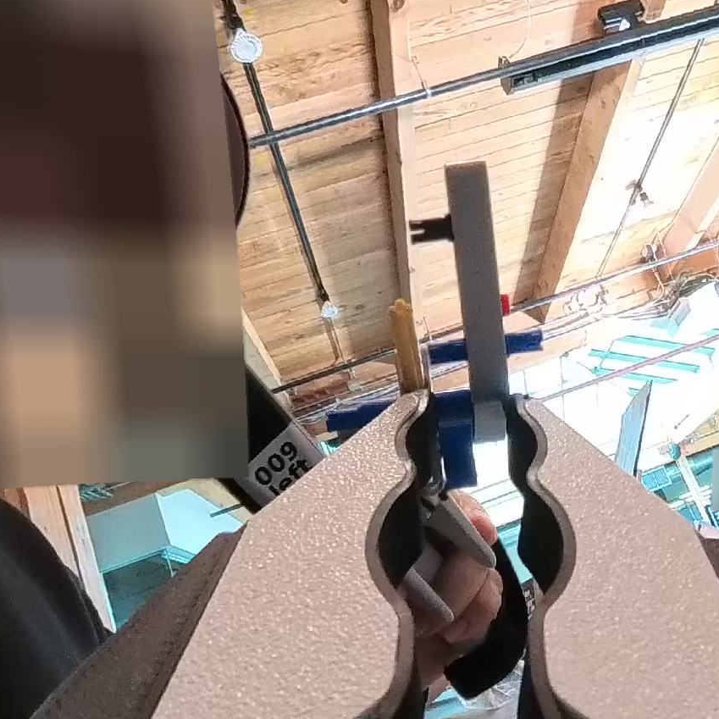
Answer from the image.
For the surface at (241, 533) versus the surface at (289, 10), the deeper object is the surface at (289, 10).
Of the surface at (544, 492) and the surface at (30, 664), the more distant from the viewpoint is the surface at (30, 664).
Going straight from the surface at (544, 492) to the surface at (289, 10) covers 3358 mm.
